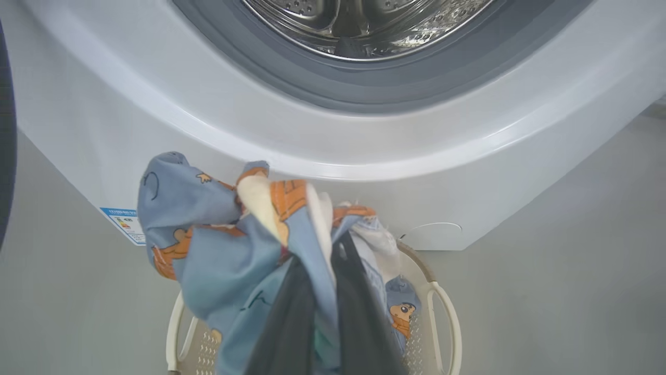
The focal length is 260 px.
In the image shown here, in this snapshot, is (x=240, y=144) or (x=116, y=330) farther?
(x=116, y=330)

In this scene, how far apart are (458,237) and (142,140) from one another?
1.487 feet

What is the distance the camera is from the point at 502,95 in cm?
21.9

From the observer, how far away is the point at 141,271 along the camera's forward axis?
37.9cm

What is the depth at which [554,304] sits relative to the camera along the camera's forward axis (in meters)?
0.449

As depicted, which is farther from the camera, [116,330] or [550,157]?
[116,330]

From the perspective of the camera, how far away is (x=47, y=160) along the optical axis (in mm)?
215

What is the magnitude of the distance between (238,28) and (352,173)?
165 millimetres

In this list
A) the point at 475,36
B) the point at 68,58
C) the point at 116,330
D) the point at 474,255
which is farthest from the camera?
the point at 474,255

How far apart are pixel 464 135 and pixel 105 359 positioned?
1.657 ft

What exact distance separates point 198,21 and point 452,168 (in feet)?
0.841

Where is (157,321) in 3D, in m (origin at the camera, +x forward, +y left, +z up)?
(0.344, 0.242, -0.194)

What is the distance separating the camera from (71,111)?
17.8 cm

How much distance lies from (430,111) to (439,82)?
0.094ft

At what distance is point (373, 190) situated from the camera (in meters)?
0.295

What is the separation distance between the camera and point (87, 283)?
0.355 meters

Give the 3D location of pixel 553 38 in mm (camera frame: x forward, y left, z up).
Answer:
(182, -166, 106)

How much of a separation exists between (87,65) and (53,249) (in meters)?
0.389

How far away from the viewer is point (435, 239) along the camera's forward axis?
1.416 feet

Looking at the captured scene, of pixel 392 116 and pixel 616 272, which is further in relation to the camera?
pixel 616 272

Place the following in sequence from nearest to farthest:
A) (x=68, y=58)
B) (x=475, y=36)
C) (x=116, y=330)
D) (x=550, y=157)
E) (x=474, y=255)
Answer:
(x=68, y=58), (x=475, y=36), (x=550, y=157), (x=116, y=330), (x=474, y=255)

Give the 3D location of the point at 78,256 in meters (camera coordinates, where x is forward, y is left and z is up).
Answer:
(0.374, 0.388, -0.116)

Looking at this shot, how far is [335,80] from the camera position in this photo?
0.209 metres
